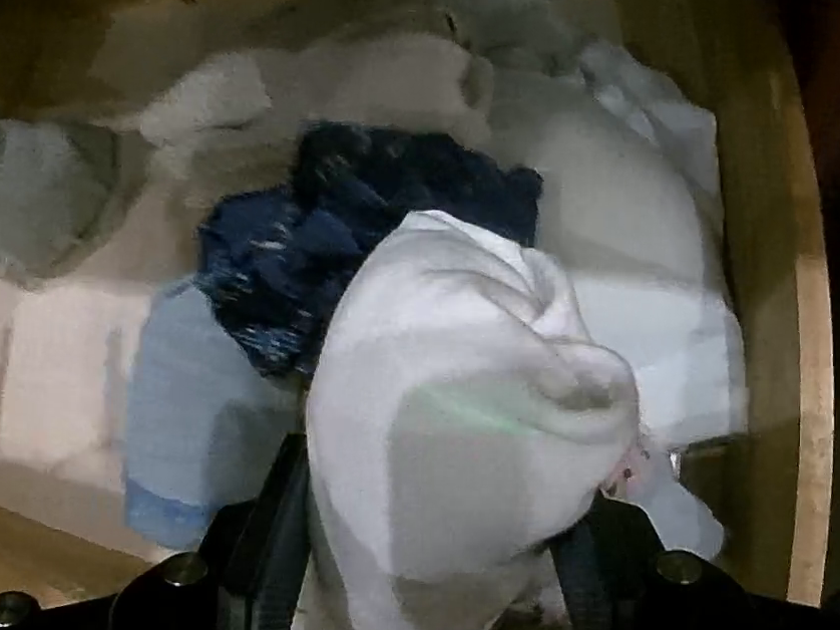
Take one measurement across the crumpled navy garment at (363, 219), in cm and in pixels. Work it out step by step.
Actual size ~ 8.4 cm
Opposite edges: (213, 310), (477, 152)
Apparent size = sqrt((477 - 213)**2 + (310 - 152)**2) = 308 px
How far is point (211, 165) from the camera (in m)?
0.202
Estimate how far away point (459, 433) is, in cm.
9.2
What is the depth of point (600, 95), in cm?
21.3
